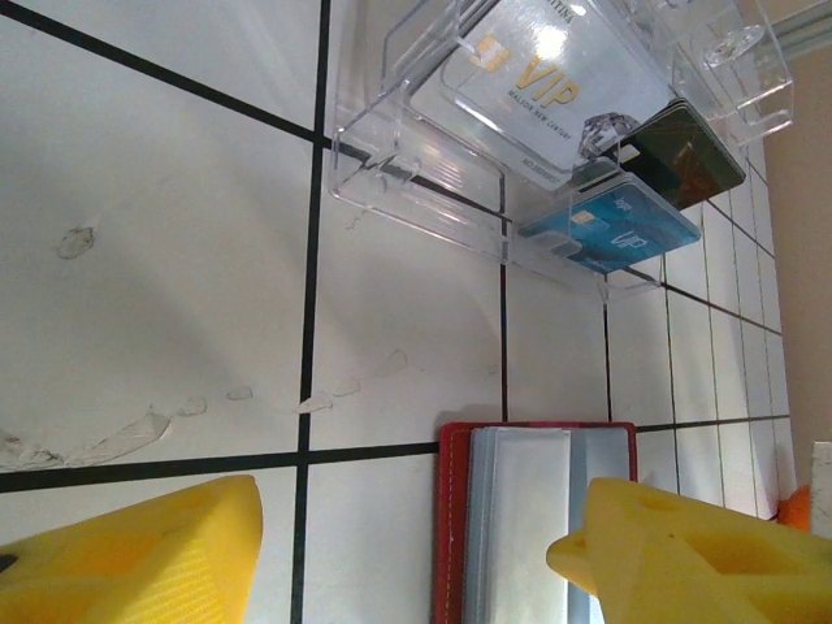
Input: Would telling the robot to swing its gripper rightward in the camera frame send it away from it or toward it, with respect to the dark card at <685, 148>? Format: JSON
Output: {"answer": "toward it"}
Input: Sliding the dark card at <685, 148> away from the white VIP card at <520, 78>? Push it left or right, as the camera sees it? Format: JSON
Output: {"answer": "right"}
